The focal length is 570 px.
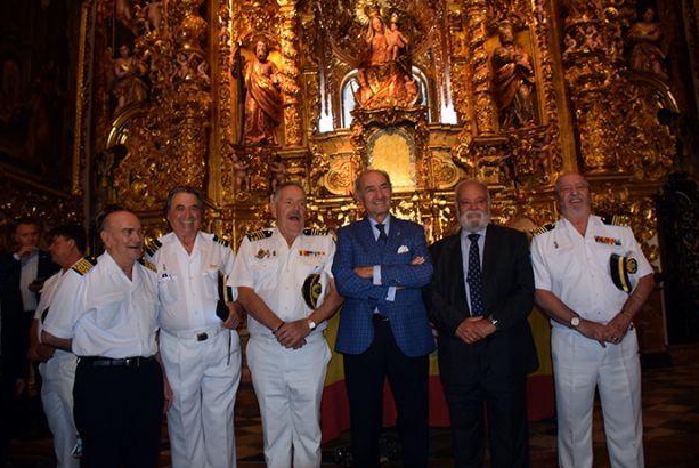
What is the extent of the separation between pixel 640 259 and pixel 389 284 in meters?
1.48

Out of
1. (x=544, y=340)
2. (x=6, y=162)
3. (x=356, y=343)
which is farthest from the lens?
(x=6, y=162)

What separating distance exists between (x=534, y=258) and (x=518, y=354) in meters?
0.60

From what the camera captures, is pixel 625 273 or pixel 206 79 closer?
pixel 625 273

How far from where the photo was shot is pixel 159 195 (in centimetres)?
842

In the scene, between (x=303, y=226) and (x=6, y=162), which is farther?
(x=6, y=162)

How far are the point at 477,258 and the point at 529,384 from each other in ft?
6.02

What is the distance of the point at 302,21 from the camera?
32.5 feet

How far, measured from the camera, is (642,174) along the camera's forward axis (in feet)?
28.6

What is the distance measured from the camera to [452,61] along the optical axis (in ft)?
31.6

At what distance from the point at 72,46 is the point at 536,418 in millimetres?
8045

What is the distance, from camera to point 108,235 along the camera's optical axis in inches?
113

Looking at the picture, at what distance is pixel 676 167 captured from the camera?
29.4 ft

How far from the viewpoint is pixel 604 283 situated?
10.5ft

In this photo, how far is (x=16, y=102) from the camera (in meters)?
7.02

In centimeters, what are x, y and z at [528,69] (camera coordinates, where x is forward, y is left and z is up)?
(902, -285, 262)

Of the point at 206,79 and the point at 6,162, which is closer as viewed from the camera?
the point at 6,162

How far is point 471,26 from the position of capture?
947 cm

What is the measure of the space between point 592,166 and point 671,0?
11.7 feet

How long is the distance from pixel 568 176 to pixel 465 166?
235 inches

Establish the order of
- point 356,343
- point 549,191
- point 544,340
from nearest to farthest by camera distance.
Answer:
point 356,343 < point 544,340 < point 549,191

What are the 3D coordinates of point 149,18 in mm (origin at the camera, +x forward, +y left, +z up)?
(9230, 3249, 3500)

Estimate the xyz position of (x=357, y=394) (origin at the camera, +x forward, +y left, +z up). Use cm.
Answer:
(308, -4, -87)
